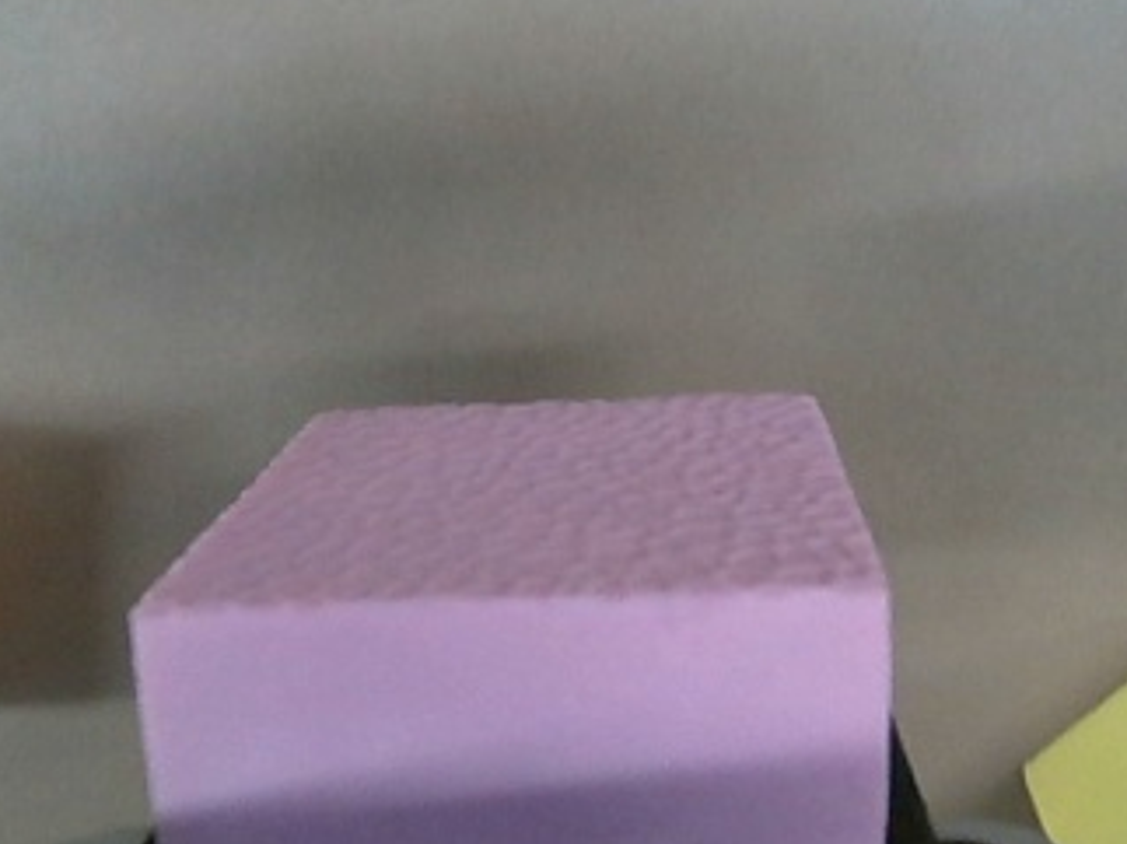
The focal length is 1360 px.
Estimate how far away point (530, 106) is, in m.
0.25
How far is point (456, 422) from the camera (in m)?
0.16
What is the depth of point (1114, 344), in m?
0.25
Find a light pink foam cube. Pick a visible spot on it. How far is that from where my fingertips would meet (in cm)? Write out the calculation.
Where the fingertips would meet: pixel (566, 737), depth ~ 16.4 cm
Light pink foam cube: pixel (526, 674), depth ~ 10.5 cm
Ahead = object depth - fingertip depth = 10.5 - 16.4 = -5.9 cm
Right of the fingertips ~ 0.1 cm
Down from the fingertips ~ -2.6 cm
Straight-line distance = sqrt(ahead**2 + right**2 + down**2) = sqrt((-5.9)**2 + 0.1**2 + (-2.6)**2) = 6.4 cm
